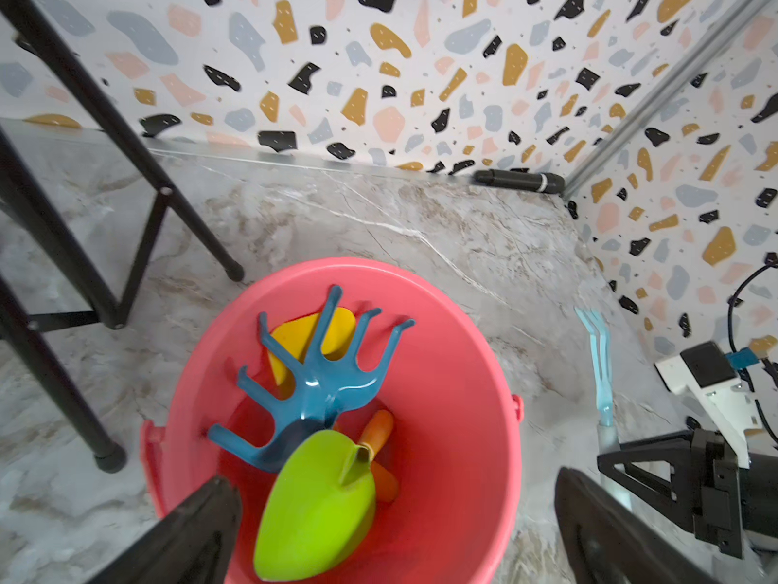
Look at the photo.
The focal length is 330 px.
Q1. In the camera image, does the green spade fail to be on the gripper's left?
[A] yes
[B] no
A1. B

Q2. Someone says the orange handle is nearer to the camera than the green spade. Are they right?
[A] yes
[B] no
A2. B

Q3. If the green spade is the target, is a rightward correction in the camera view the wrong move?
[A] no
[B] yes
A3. B

